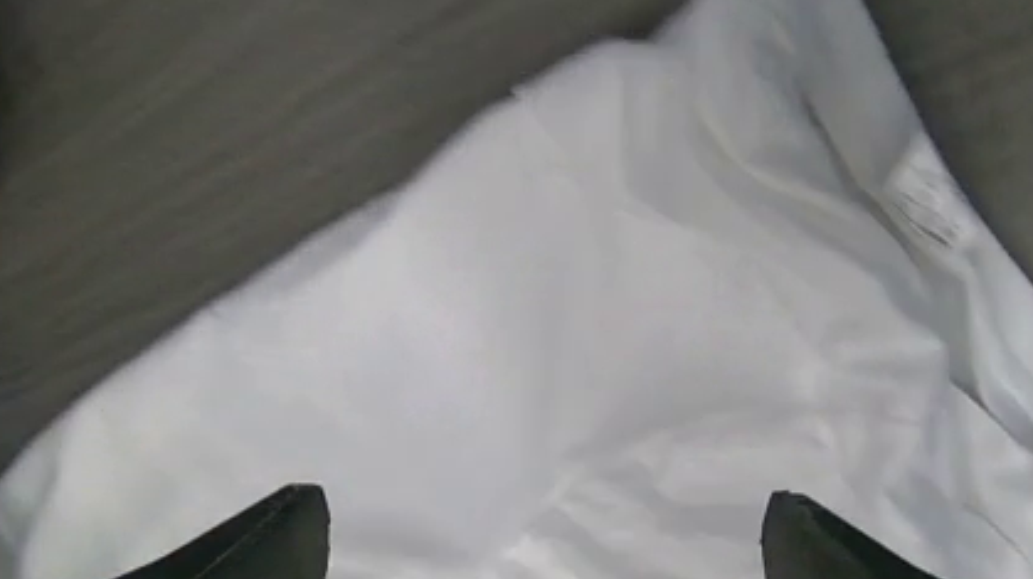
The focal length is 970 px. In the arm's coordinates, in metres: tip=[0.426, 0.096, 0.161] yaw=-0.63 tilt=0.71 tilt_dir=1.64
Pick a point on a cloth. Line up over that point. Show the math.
Cloth: pixel (694, 279)
Spot straight below the gripper: (796, 299)
Gap right in the picture: about -0.030 m
Gap up in the picture: about 0.002 m
Picture right, in the arm's axes = (cos(yaw), sin(yaw)) = (cos(-0.63), sin(-0.63)) = (0.808, -0.589)
Picture up, in the arm's axes = (-sin(yaw), cos(yaw)) = (0.589, 0.808)
Move = gap right * picture right + gap up * picture up = -0.030 * (0.808, -0.589) + 0.002 * (0.589, 0.808) = (-0.023, 0.019) m
Goal = tip + move = (0.426, 0.096) + (-0.023, 0.019) = (0.403, 0.115) m
Distance to move = sqrt((-0.023)^2 + 0.019^2) = 0.030 m
Already lined up (within 0.02 m)? 0.030 >= 0.02, so no
